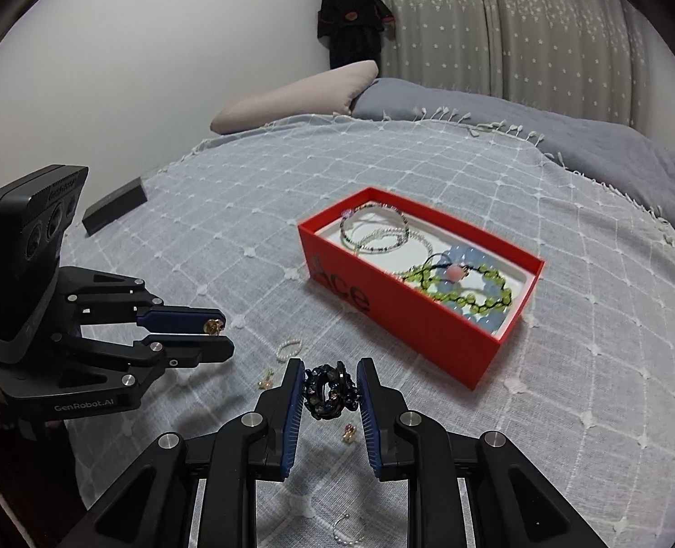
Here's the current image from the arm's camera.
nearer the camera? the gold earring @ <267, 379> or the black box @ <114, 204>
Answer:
The gold earring is nearer the lens.
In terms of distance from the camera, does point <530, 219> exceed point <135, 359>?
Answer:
yes
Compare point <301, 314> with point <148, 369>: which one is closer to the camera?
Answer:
The nearer one is point <148, 369>.
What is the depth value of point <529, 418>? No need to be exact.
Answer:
13 cm from the camera.
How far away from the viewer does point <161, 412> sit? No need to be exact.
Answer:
Point <161, 412> sits about 16 cm away.
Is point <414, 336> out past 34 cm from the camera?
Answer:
no
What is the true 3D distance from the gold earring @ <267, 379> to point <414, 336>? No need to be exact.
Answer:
~11 cm
